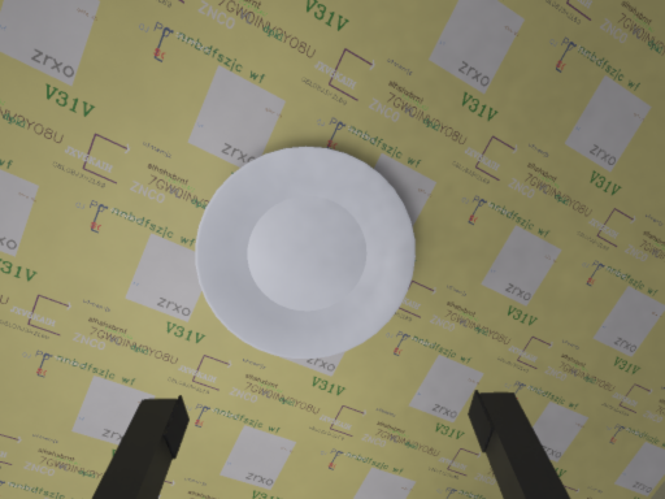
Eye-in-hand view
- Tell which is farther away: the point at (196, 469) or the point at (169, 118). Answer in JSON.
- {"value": "point at (196, 469)"}
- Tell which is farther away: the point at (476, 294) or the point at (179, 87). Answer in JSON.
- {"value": "point at (476, 294)"}
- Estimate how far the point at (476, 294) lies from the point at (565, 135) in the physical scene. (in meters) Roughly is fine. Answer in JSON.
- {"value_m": 0.18}
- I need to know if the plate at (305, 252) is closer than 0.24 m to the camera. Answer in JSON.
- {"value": false}
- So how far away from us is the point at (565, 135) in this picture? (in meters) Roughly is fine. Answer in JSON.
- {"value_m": 0.36}
